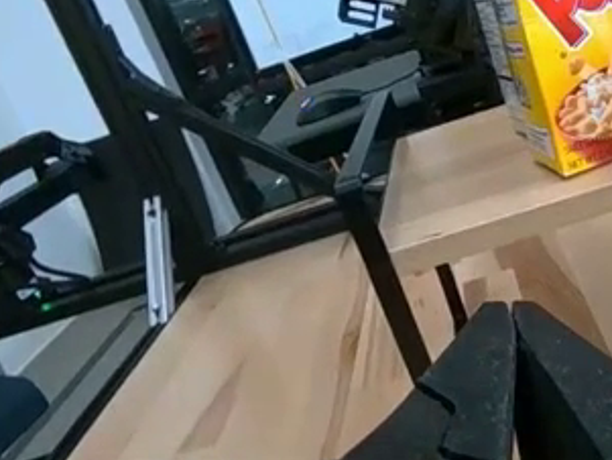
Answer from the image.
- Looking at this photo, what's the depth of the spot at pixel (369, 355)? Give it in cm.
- ~50.2 cm
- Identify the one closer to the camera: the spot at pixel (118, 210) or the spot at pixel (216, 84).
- the spot at pixel (118, 210)
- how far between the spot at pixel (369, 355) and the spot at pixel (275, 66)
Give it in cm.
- ~336.8 cm
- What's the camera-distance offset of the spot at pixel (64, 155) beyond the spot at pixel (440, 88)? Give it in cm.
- ~19.8 cm
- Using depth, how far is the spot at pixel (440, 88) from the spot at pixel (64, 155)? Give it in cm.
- ~48.1 cm
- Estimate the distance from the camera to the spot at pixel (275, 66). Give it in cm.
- ~371.5 cm
